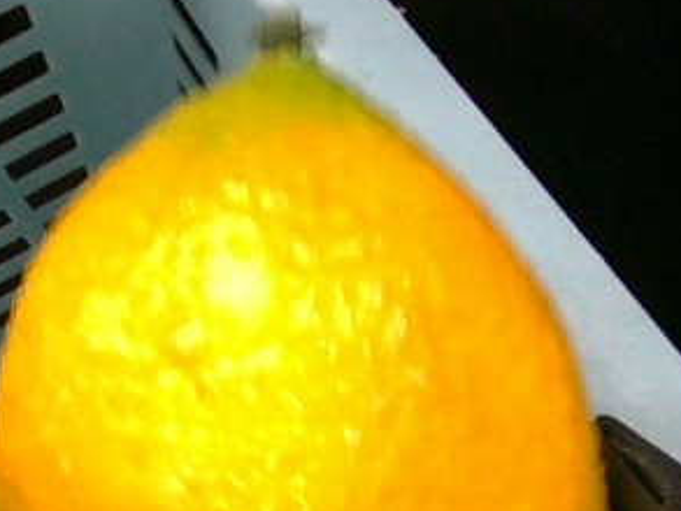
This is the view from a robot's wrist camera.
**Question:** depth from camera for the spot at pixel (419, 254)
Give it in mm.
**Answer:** 77

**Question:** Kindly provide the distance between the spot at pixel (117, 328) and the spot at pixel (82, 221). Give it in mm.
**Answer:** 12

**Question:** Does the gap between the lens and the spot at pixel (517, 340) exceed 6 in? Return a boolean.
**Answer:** false

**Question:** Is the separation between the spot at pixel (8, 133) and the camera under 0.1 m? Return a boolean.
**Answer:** false

